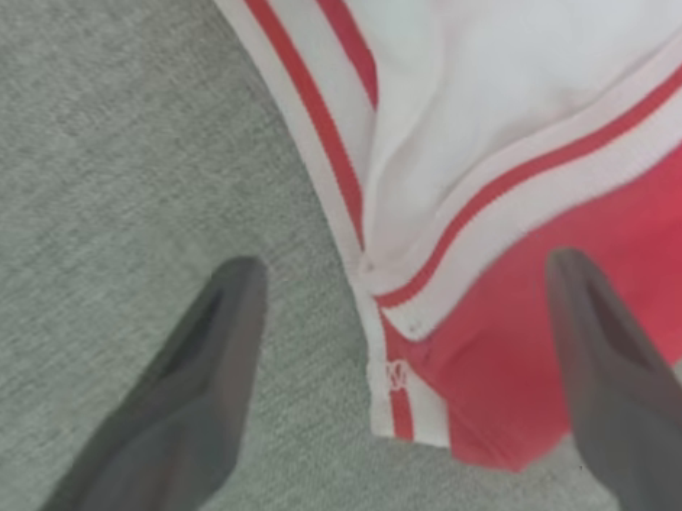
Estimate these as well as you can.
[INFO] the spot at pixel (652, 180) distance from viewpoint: 13.1 cm.
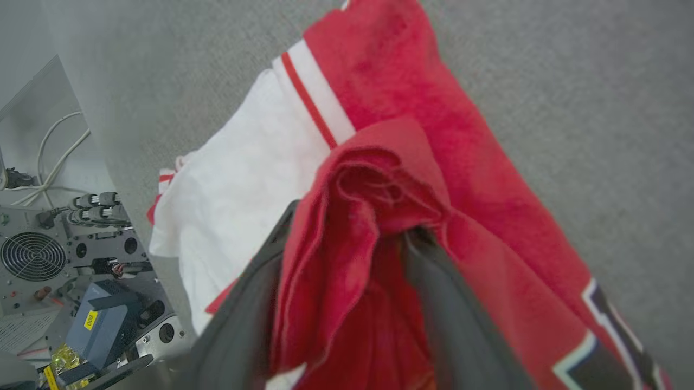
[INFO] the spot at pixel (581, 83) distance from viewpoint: 11.9 cm.
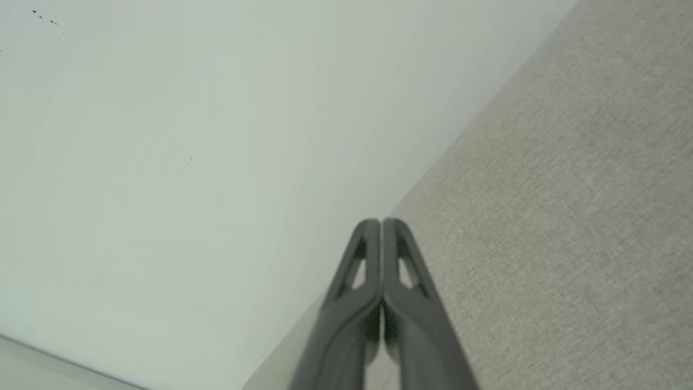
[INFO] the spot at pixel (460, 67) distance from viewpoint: 60.1 cm.
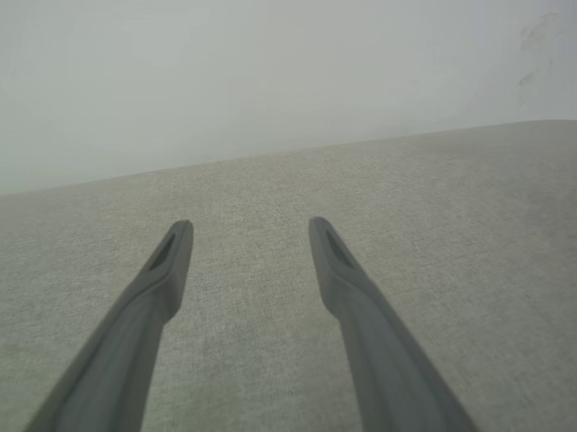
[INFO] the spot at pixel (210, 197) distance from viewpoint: 28.0 cm.
